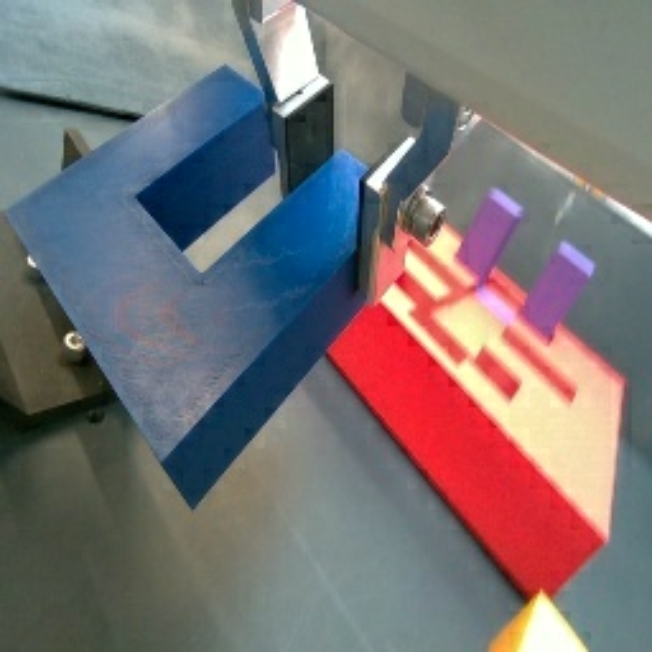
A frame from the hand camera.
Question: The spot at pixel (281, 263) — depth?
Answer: 12.1 cm

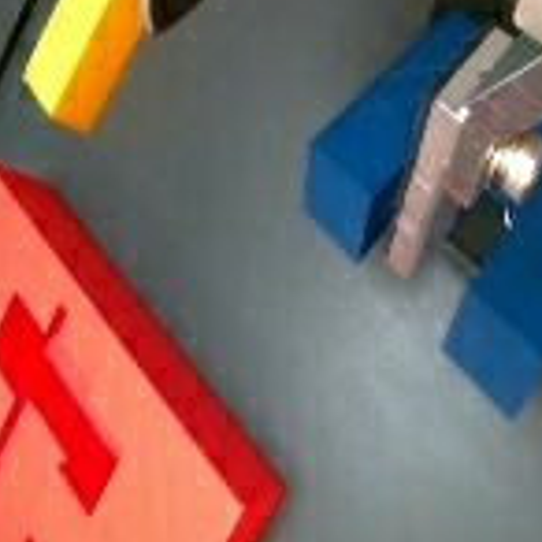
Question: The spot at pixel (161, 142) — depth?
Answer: 36.4 cm

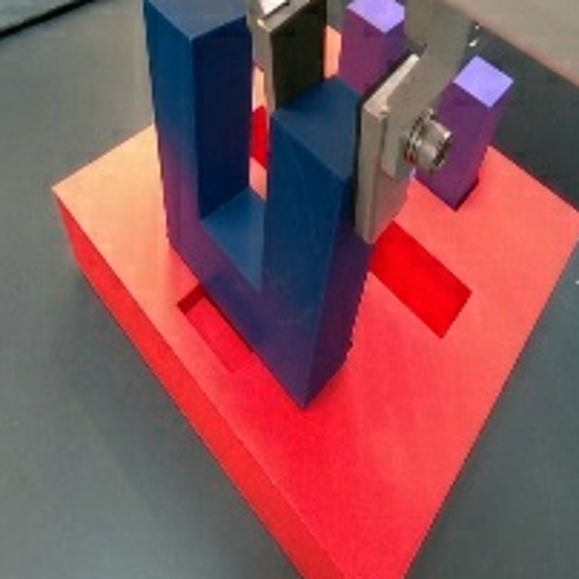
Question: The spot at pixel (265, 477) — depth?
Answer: 19.0 cm

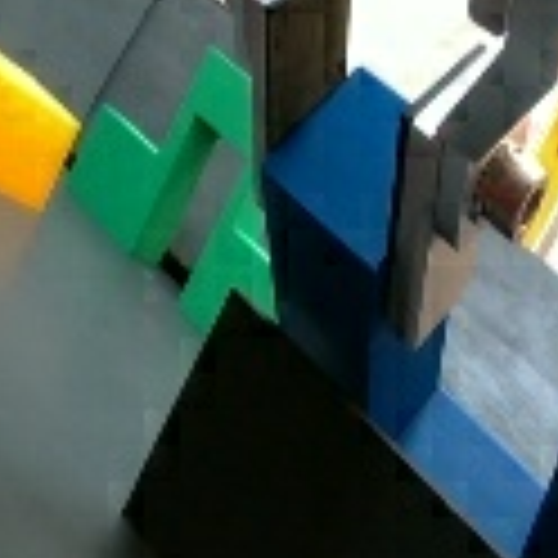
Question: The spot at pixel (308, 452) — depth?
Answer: 14.8 cm

